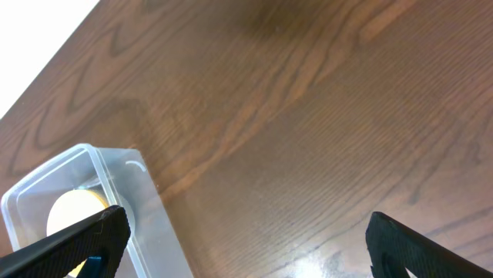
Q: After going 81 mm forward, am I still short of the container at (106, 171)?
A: yes
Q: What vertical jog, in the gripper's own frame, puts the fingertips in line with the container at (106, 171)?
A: 92 mm down
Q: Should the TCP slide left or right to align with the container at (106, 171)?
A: left
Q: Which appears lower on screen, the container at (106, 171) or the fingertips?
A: the fingertips
